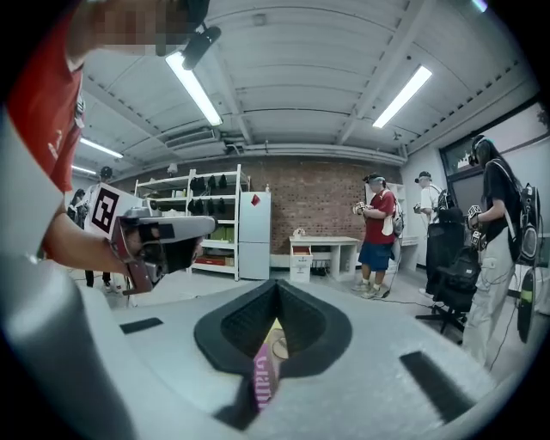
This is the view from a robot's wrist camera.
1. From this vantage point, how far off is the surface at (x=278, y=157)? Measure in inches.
109.2 inches
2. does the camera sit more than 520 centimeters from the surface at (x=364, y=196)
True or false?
False
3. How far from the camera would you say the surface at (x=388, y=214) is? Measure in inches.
48.9 inches
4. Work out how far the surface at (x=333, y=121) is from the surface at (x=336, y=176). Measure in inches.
45.5 inches
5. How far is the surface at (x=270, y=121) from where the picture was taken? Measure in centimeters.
214.5 centimeters
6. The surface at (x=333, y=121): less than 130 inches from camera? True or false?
True
